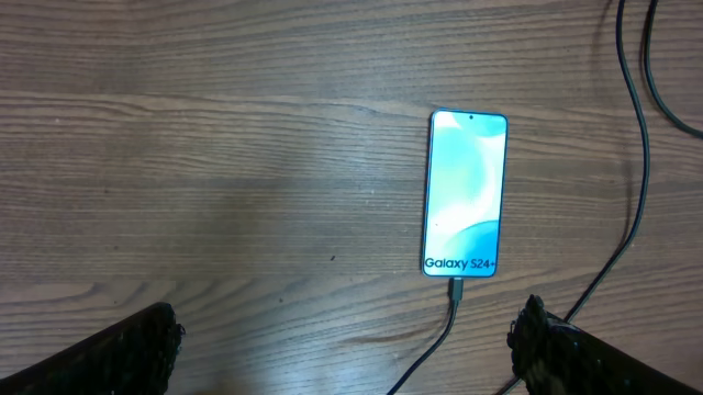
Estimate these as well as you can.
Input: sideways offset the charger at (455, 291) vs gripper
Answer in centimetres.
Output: 10.0 centimetres right.
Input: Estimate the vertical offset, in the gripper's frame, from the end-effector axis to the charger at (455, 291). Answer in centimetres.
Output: 16.2 centimetres down.
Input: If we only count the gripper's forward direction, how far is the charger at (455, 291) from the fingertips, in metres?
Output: Approximately 0.201 metres.
